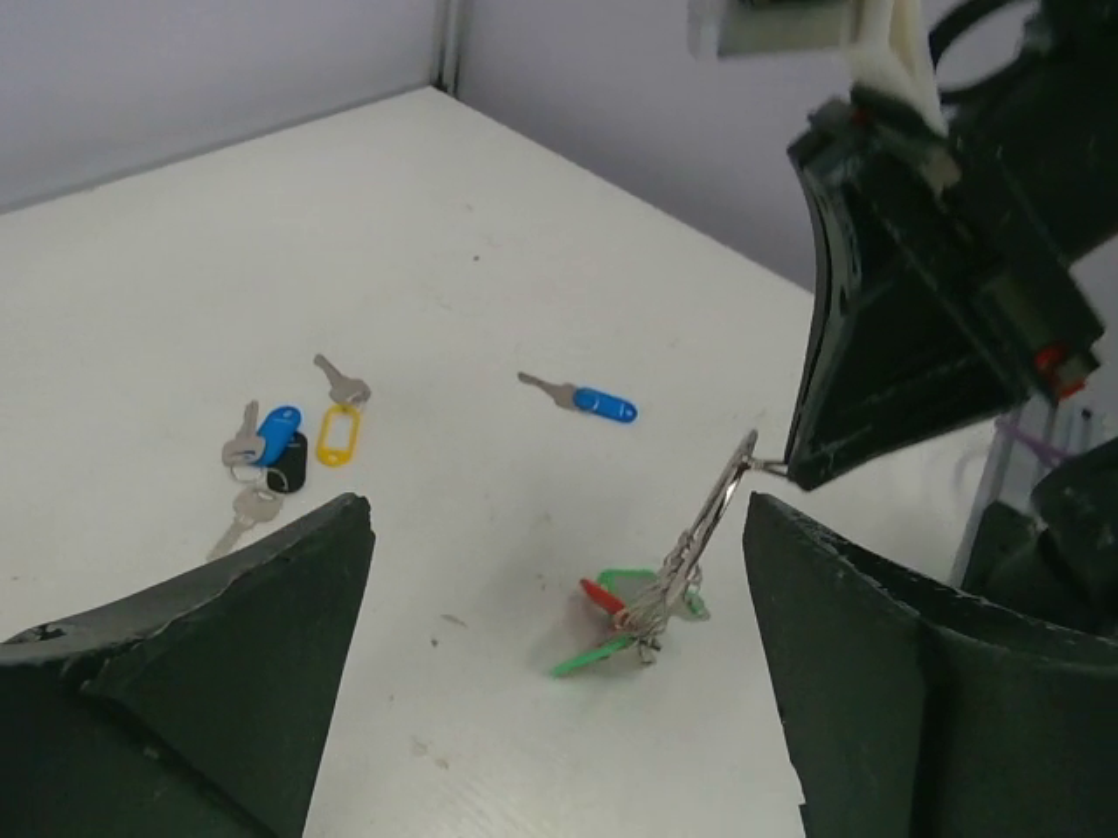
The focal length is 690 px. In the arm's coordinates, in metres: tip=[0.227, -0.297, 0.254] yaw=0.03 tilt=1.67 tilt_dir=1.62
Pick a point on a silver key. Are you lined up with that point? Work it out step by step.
Silver key: pixel (257, 505)
Going straight down, the gripper lands at: (453, 817)
Gap right in the image ≈ -0.131 m
Gap up in the image ≈ 0.151 m
Image right, in the arm's axes = (cos(yaw), sin(yaw)) = (cos(0.03), sin(0.03)) = (1.000, 0.030)
Image up, in the arm's axes = (-sin(yaw), cos(yaw)) = (-0.030, 1.000)
Move = gap right · image right + gap up · image up = -0.131 · (1.000, 0.030) + 0.151 · (-0.030, 1.000) = (-0.136, 0.147) m
Target = tip + move = (0.227, -0.297) + (-0.136, 0.147) = (0.091, -0.150) m
Length of the move = √((-0.136)² + 0.147²) = 0.200 m
Lined up (within 0.02 m)? 0.200 ≥ 0.02, so no
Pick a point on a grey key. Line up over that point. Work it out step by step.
Grey key: pixel (561, 393)
Going straight down, the gripper lands at: (453, 817)
Gap right in the image ≈ 0.044 m
Gap up in the image ≈ 0.281 m
Image right, in the arm's axes = (cos(yaw), sin(yaw)) = (cos(0.03), sin(0.03)) = (1.000, 0.030)
Image up, in the arm's axes = (-sin(yaw), cos(yaw)) = (-0.030, 1.000)
Move = gap right · image right + gap up · image up = 0.044 · (1.000, 0.030) + 0.281 · (-0.030, 1.000) = (0.036, 0.282) m
Target = tip + move = (0.227, -0.297) + (0.036, 0.282) = (0.263, -0.015) m
Length of the move = √(0.036² + 0.282²) = 0.284 m
Already lined up (within 0.02 m)? 0.284 ≥ 0.02, so no
